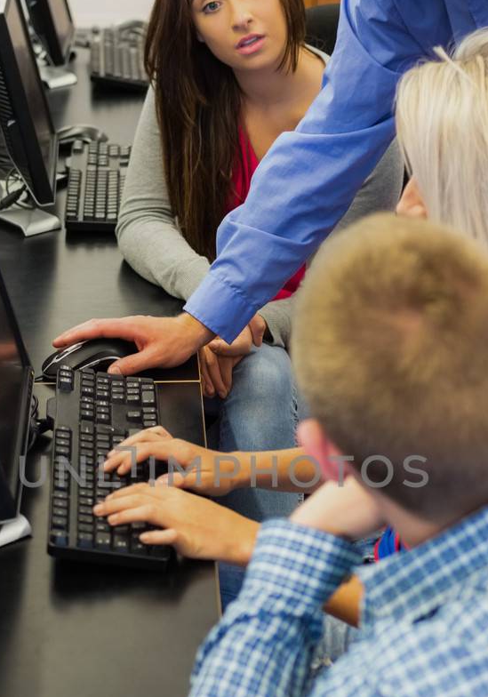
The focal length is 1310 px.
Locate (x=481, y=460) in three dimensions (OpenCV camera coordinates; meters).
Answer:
(0.15, 0.07, 0.84)

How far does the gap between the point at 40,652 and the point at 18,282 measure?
965 mm

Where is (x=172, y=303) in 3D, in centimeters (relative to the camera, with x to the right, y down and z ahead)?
(-11, -7, 198)

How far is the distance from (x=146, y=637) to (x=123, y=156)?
4.94 feet

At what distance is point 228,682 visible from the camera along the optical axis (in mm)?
926

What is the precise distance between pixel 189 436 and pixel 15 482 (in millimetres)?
281

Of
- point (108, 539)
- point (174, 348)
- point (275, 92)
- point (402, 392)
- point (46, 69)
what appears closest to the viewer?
point (402, 392)

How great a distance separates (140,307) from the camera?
1.95 m

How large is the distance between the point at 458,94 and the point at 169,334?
0.61m

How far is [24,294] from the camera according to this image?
2.00 meters

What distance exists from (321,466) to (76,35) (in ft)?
9.35

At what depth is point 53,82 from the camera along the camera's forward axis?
10.2ft

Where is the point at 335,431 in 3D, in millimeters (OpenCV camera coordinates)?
(59, 54, 850)

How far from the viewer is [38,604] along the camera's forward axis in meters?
1.25

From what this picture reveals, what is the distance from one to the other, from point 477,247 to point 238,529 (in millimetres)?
518

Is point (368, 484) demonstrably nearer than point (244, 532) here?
Yes

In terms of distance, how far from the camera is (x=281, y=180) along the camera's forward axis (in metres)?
1.91

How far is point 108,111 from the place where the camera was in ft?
9.59

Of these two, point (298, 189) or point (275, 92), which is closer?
point (298, 189)

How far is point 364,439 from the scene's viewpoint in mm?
834

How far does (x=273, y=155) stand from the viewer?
6.33 feet

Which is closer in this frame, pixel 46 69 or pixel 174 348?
pixel 174 348

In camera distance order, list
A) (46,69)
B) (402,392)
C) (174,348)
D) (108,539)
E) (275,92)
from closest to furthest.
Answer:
(402,392)
(108,539)
(174,348)
(275,92)
(46,69)
